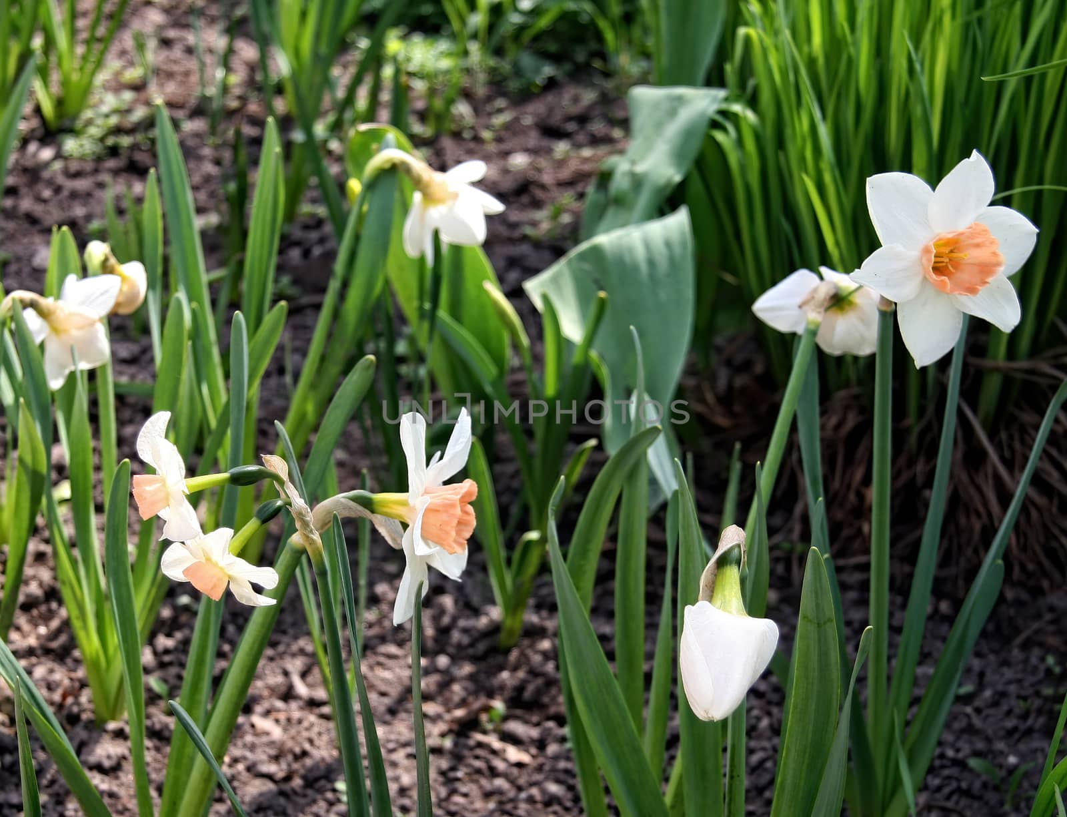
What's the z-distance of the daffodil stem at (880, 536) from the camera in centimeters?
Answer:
73.2
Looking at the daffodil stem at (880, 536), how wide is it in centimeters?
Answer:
0.7
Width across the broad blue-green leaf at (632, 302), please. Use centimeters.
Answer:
9.4
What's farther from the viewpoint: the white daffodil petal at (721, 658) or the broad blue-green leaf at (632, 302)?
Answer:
broad blue-green leaf
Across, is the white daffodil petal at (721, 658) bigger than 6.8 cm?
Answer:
No
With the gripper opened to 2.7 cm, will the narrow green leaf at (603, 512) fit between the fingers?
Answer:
Yes
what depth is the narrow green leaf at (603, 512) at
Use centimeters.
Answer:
79.2
